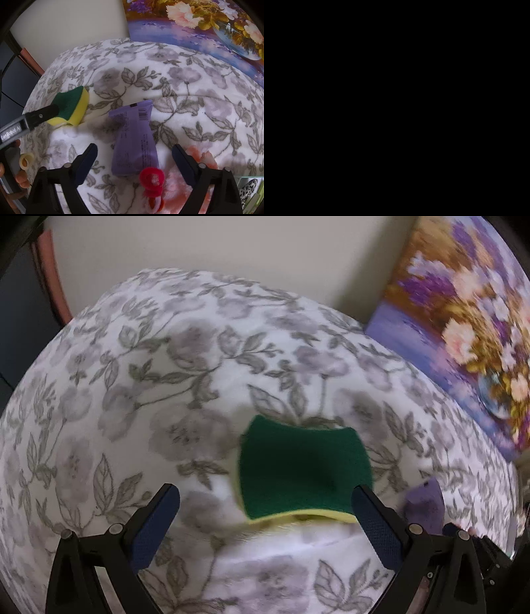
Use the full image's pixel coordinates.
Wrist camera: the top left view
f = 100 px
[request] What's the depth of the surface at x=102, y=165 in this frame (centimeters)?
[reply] approx. 13.3 centimeters
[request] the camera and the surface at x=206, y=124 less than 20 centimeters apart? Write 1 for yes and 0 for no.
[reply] 1
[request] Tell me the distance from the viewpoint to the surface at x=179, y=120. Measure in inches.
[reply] approx. 5.3 inches
